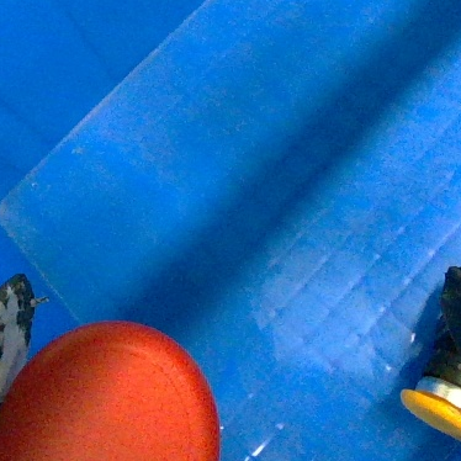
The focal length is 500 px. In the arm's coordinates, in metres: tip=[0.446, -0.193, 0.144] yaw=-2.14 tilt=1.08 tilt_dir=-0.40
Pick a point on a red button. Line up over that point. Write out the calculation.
Red button: pixel (107, 393)
Going straight down, the gripper lands at: (338, 392)
Error right in the image ≈ -0.018 m
Error up in the image ≈ -0.021 m
Image right, in the arm's axes = (cos(yaw), sin(yaw)) = (cos(-2.14), sin(-2.14)) = (-0.539, -0.842)
Image up, in the arm's axes = (-sin(yaw), cos(yaw)) = (0.842, -0.539)
Move = error right × image right + error up × image up = -0.018 × (-0.539, -0.842) + (-0.021) × (0.842, -0.539) = (-0.008, 0.026) m
New position = tip + move = (0.446, -0.193) + (-0.008, 0.026) = (0.438, -0.167) m
Length of the move = √((-0.008)² + 0.026²) = 0.027 m
Already lined up (within 0.02 m)? 0.027 ≥ 0.02, so no
